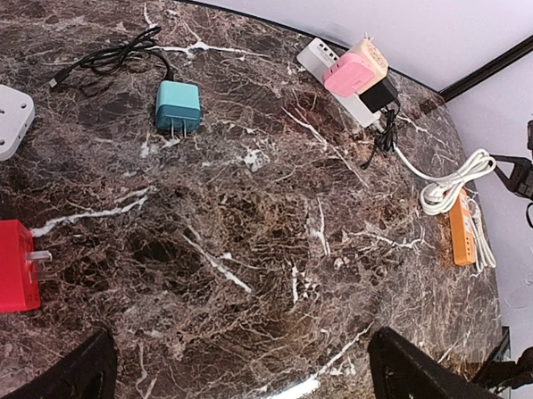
After the teal adapter at [179, 112] and the white power strip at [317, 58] trade places, the white power strip ends up on which side of where it started in the image, right or left?
=> left
If I'm facing the camera, should I look to my left or right of the white power strip to find the teal adapter at [179, 112]?
=> right
Suppose the picture were reflected as in a mirror. Where would the pink adapter at [351, 72] sit relative to the gripper, right or left?
=> left
If the two objects were slid sideways until they lined up along the camera's line of sight, which would block the other from view, the white power strip or the teal adapter at [179, 112]?
=> the teal adapter
Suppose a cable pulls the teal adapter at [179, 112] and the white power strip toward the lens at the same speed. Does the teal adapter at [179, 112] arrive first?
=> yes
